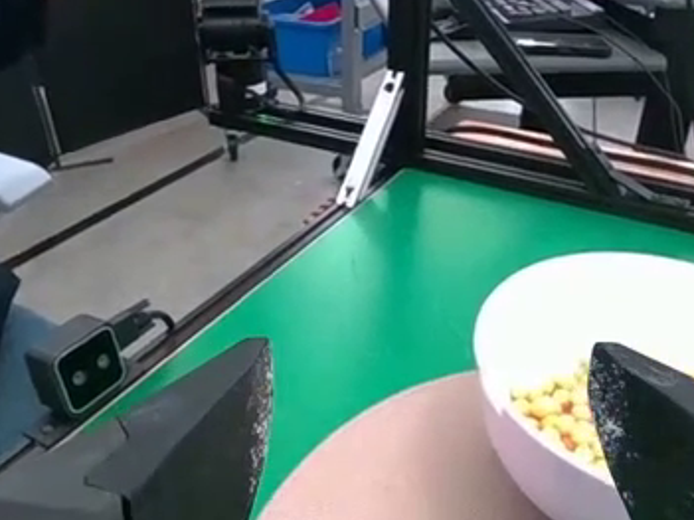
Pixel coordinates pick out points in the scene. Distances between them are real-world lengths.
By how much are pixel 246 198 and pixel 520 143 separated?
84.62 inches

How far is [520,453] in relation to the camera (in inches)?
11.11

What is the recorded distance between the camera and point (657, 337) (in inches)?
15.21

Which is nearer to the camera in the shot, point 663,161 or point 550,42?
point 663,161

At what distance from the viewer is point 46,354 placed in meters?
0.384

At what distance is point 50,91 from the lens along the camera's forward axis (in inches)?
121.20

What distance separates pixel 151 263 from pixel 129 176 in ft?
2.959

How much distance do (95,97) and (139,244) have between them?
1208 millimetres

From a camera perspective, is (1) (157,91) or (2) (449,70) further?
(1) (157,91)

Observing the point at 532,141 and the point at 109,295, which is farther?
the point at 109,295

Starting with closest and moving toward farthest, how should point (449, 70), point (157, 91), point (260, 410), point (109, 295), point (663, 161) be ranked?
point (260, 410)
point (663, 161)
point (449, 70)
point (109, 295)
point (157, 91)

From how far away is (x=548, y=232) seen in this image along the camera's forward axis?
607 mm

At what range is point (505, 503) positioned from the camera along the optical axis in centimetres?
34.7

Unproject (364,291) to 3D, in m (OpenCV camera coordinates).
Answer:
(0.015, 0.026, 0.527)

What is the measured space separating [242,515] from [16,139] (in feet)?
10.907

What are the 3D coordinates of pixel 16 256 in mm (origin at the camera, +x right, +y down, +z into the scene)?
(-1196, -14, 2367)

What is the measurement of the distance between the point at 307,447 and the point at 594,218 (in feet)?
1.297

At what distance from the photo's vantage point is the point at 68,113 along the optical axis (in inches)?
125.67

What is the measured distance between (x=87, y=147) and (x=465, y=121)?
2941 millimetres

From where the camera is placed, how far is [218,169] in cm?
310.9

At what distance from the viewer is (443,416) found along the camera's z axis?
403 mm

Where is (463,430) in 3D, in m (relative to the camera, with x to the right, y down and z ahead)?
(0.073, 0.105, 0.393)

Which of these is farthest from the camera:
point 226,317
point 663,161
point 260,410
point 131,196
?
point 131,196
